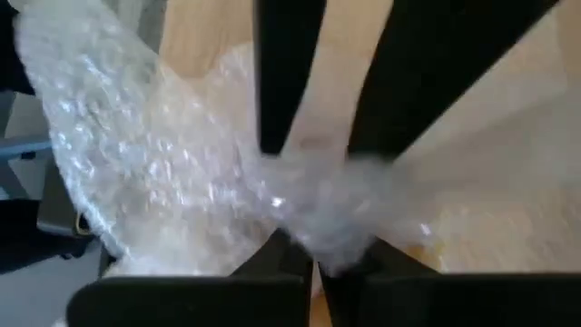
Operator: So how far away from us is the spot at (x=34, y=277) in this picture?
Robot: ~38.0 inches
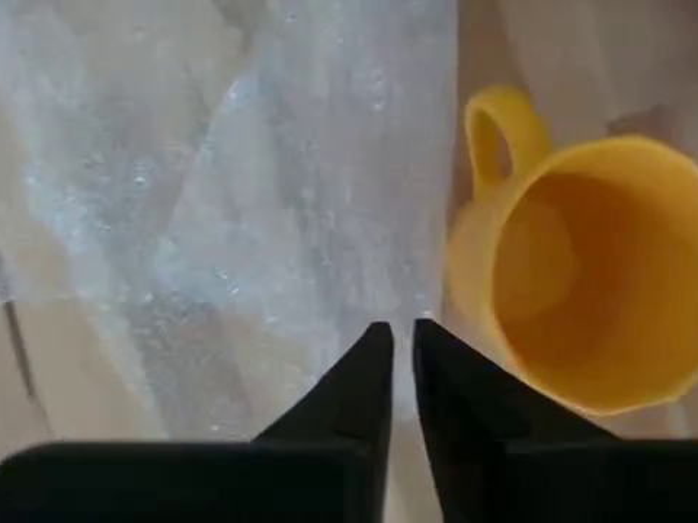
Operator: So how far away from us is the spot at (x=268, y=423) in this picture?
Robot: ~10.0 inches
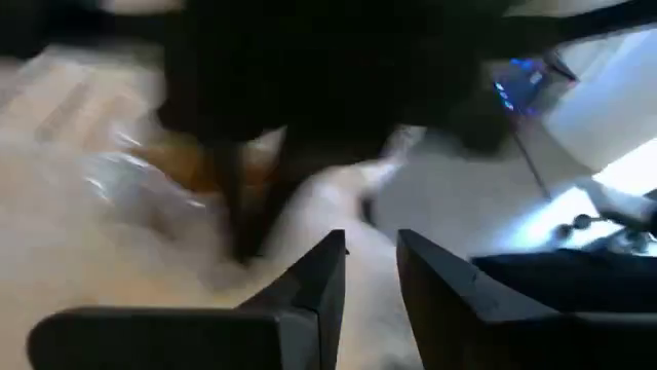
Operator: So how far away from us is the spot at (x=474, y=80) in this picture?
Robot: ~4.6 inches
